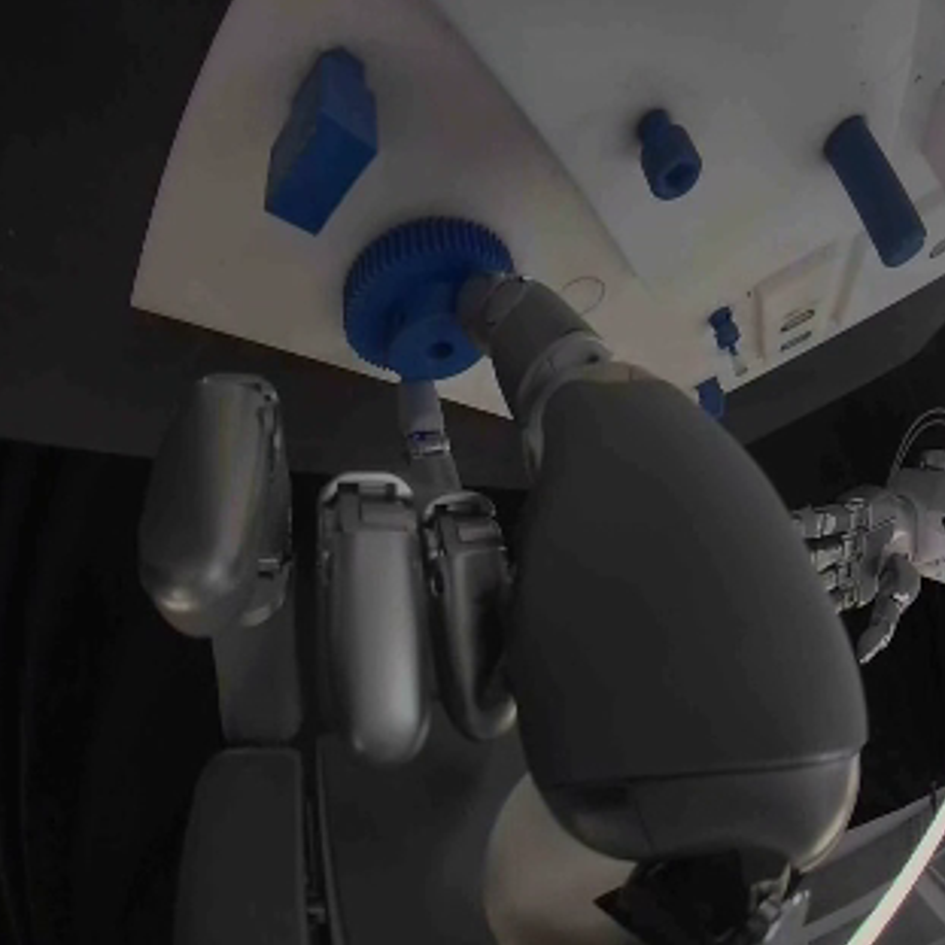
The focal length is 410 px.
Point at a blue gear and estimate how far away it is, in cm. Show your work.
Position in the image: (426, 299)
Edges: (393, 371), (448, 220)
Size in pixels = sqrt((448 - 393)^2 + (371 - 220)^2) = 161 px
Physical size ≈ 4.7 cm
Depth = focal length * physical size / size in pixels = 410 * 4.7 / 161 = 12.0 cm
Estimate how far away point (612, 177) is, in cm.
10.0
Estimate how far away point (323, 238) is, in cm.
10.7
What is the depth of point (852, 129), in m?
0.087
